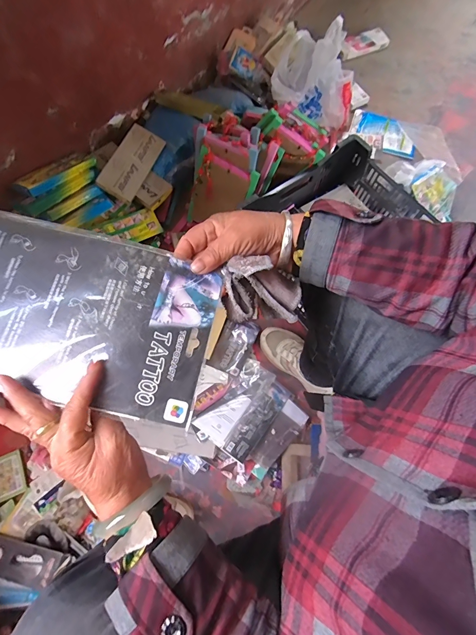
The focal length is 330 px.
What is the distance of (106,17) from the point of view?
71.1 centimetres

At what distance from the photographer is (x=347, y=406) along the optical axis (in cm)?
41.5

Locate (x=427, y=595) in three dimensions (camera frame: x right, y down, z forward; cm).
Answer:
(9.6, 14.0, 16.4)

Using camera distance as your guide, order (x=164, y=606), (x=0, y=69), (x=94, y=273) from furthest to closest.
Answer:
1. (x=0, y=69)
2. (x=94, y=273)
3. (x=164, y=606)

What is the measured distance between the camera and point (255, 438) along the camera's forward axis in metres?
0.712

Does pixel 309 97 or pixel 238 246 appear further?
pixel 309 97

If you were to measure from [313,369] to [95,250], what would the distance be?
497 millimetres

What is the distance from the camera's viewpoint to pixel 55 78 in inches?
26.77

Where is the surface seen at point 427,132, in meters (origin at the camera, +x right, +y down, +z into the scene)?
(0.625, -0.610, 1.073)

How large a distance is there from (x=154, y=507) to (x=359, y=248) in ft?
0.994

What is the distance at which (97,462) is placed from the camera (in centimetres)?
26.3

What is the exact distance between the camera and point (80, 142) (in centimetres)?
80.5

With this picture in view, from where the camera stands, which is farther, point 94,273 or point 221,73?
point 221,73

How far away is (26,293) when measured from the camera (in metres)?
0.318

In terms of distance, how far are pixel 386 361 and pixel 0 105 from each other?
803 millimetres

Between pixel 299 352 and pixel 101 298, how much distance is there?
0.527m

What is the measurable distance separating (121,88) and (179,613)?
1046mm

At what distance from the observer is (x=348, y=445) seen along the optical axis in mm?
292

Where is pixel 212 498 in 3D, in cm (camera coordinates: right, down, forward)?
(-5.6, 40.0, 71.7)

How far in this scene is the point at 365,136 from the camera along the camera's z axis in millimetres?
1091

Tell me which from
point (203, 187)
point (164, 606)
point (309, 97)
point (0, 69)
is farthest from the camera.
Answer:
point (309, 97)

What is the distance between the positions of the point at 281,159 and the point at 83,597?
34.19 inches

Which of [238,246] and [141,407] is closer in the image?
[141,407]
